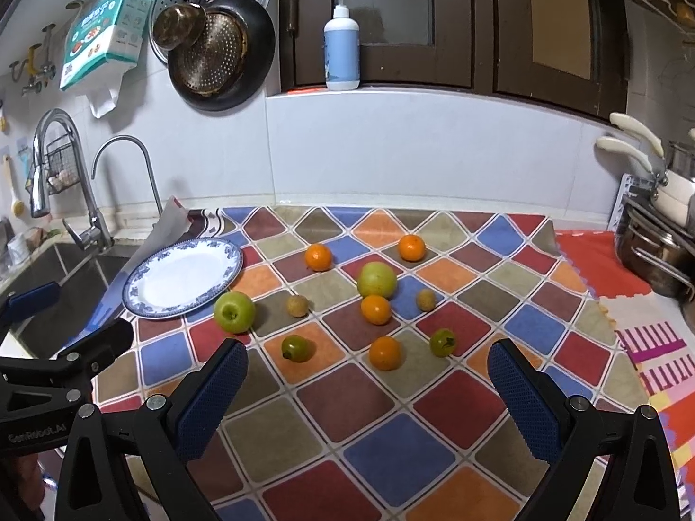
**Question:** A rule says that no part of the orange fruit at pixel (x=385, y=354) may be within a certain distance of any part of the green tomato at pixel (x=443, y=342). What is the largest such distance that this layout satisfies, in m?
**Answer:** 0.036

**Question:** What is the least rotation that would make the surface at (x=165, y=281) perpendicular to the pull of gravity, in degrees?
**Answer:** 1

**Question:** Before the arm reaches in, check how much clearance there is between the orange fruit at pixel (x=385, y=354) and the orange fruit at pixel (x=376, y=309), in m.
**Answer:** 0.040

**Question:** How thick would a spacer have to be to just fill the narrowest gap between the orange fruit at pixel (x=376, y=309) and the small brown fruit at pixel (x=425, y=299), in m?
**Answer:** 0.040

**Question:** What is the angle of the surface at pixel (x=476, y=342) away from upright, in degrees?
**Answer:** 90

